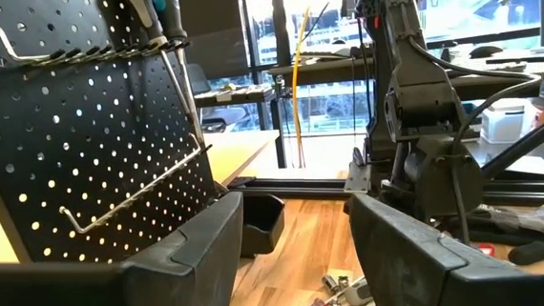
Operator: What's the as-the-crow-flies distance from the point at (x=526, y=202) to the peg board at (x=77, y=141)? Answer in a sentence.
Robot: It comes to 73.2 centimeters.
Operator: What's the as-the-crow-flies distance from the point at (x=512, y=176) to the point at (x=408, y=41)? Answer in a sentence.
Robot: It comes to 46.1 centimeters.
Operator: What's the as-the-crow-flies distance from the point at (x=230, y=231) to the point at (x=515, y=158)? Answer in a sentence.
Robot: It comes to 68.1 centimeters.
Operator: What's the as-the-crow-flies distance from the point at (x=389, y=17) to the point at (x=329, y=263)? Answer in a sentence.
Robot: It comes to 38.6 centimeters.
Operator: Which sits in front relative to the camera, the peg board at (x=77, y=141) or the point at (x=408, y=41)? Tell me briefly.
Robot: The peg board at (x=77, y=141), it seems.
Operator: I want to know how far the point at (x=512, y=176) is from the camera. Answer in a sentence.
Robot: That's 66.6 centimeters.
